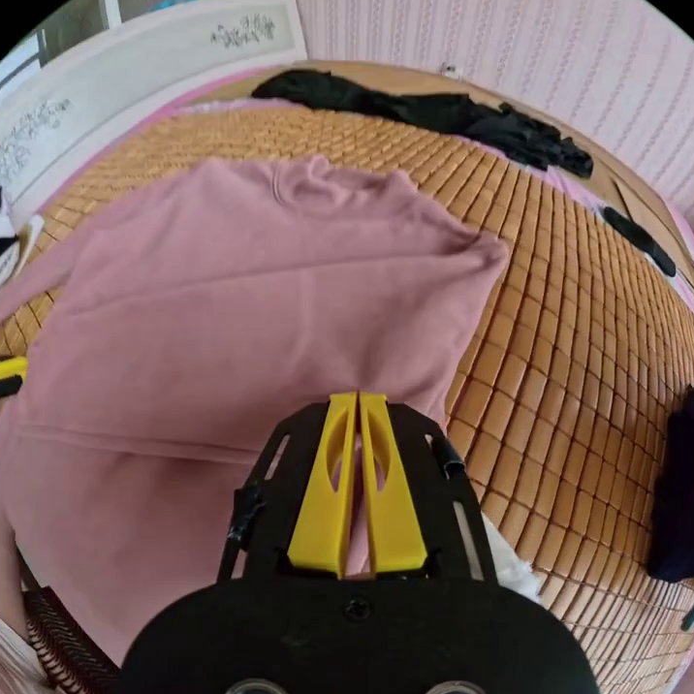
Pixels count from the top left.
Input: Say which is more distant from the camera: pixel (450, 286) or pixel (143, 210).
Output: pixel (143, 210)
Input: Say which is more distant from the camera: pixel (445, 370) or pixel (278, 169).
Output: pixel (278, 169)
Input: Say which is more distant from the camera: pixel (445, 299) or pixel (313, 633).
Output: pixel (445, 299)
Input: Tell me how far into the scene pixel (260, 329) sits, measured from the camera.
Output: 9.3 inches
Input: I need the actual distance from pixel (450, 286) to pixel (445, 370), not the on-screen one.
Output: 3.2 inches
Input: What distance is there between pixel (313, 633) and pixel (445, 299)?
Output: 9.2 inches
